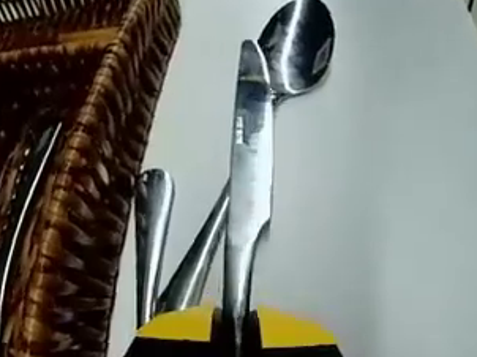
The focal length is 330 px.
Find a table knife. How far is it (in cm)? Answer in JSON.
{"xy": [247, 163], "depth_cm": 14.9}
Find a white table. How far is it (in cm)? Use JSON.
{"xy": [395, 149], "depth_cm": 15.8}
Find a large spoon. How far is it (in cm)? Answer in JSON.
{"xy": [291, 45], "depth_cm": 17.3}
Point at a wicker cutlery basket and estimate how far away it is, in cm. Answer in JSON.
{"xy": [93, 163], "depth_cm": 11.4}
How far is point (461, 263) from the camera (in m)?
0.125
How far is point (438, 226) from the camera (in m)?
0.135
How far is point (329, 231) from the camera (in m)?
0.139
